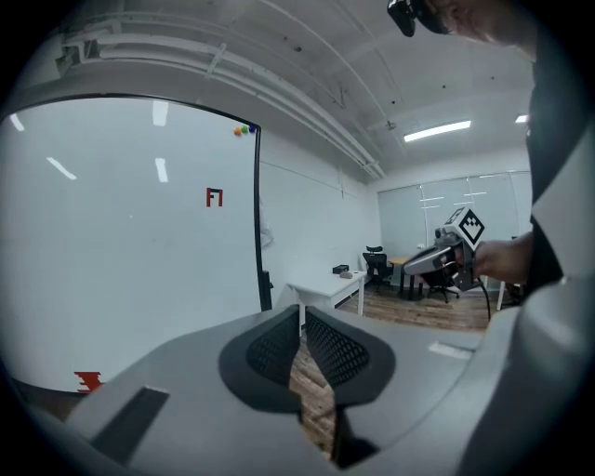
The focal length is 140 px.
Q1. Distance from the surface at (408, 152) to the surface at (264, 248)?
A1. 402.6 cm

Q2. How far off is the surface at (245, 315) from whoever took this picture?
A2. 42.3 cm

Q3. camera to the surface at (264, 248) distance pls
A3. 53.4 cm

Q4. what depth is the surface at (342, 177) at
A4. 263.6 cm

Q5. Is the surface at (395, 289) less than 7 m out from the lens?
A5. Yes

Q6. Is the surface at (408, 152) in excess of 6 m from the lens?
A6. No

